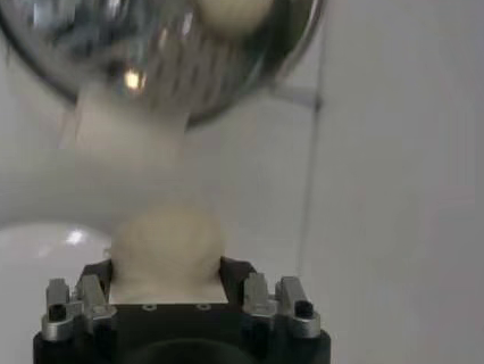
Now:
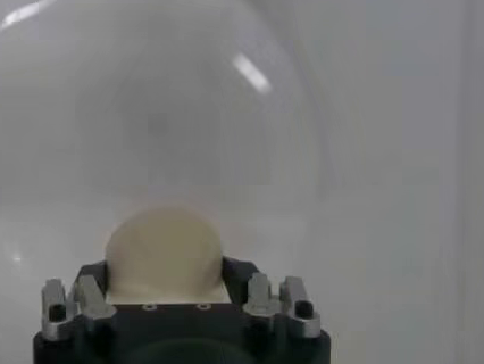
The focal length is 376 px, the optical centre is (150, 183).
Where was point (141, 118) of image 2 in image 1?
hidden
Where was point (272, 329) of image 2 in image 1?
on the gripper
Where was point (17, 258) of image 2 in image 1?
out of view
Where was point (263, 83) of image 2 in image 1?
hidden
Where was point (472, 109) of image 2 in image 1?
hidden
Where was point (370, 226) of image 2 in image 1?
out of view
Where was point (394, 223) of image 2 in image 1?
out of view
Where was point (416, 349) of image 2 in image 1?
out of view
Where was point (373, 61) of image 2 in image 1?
hidden
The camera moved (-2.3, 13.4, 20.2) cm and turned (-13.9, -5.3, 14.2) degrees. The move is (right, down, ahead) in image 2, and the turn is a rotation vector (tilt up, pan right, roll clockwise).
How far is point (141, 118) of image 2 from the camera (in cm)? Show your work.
Match in image 1: hidden, so can't triangulate
Depth by eye ≈ 27.8 cm
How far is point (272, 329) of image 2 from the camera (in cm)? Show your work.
Match in image 1: it moves with the camera, so can't triangulate
Depth by eye ≈ 15.4 cm
